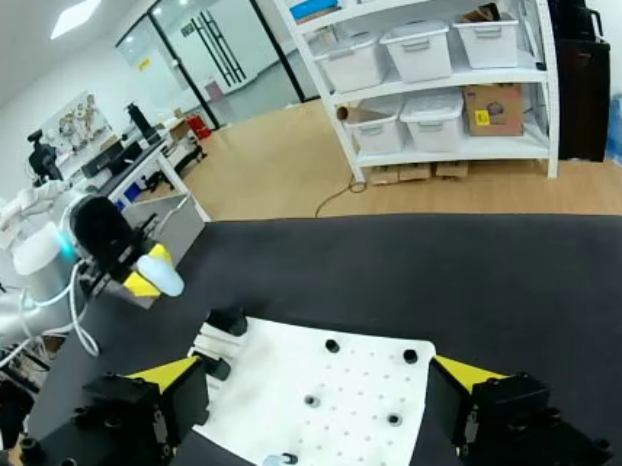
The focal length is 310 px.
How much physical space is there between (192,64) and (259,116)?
1.339 meters

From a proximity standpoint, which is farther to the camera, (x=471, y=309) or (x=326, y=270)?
(x=326, y=270)

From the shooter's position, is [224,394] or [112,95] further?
[112,95]

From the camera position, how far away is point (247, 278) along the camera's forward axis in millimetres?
440

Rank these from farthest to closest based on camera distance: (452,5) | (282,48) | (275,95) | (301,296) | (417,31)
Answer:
(275,95), (282,48), (452,5), (417,31), (301,296)

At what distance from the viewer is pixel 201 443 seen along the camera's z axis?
267 mm

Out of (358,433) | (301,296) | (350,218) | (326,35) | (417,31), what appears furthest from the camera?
(326,35)

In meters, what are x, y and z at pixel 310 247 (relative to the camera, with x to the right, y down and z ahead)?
(-0.001, 0.020, 0.431)

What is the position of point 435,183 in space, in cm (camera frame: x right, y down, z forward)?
(67.4, -27.9, 157.4)

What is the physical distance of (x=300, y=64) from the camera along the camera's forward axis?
3.311 m

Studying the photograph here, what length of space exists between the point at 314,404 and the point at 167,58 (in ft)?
16.386

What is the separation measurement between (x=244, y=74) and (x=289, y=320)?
4092 millimetres

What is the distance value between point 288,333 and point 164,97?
5242 millimetres

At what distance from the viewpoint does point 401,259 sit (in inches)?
13.69

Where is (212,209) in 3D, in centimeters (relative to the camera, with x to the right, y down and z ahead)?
(-82.8, -20.3, 250.9)

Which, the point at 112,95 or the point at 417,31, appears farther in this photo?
the point at 112,95

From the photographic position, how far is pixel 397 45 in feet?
3.621

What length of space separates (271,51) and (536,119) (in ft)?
10.010

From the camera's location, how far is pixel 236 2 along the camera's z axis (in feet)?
9.289

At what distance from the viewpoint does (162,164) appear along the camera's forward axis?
6.225 ft

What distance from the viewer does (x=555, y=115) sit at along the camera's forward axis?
3.350 feet

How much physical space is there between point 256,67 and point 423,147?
2.944 m

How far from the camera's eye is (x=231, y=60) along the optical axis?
353.2 centimetres
